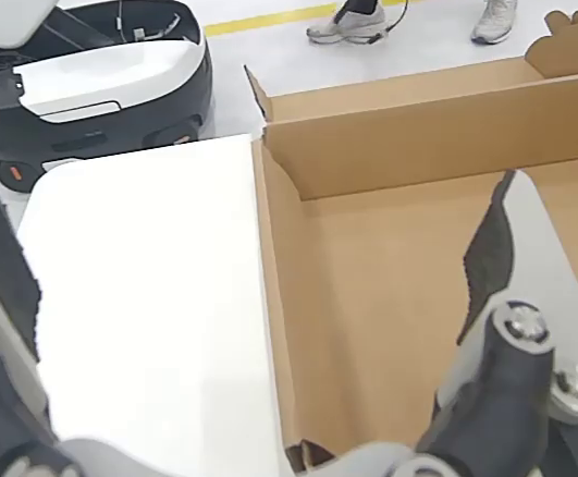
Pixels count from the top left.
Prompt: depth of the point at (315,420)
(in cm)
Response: ~25.6 cm

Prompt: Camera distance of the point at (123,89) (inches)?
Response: ~49.4 in

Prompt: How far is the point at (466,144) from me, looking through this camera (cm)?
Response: ~39.9 cm

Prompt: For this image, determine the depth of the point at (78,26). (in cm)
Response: ~140.4 cm

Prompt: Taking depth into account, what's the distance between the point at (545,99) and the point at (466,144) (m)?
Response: ~0.064 m

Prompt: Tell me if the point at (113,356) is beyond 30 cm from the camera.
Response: yep

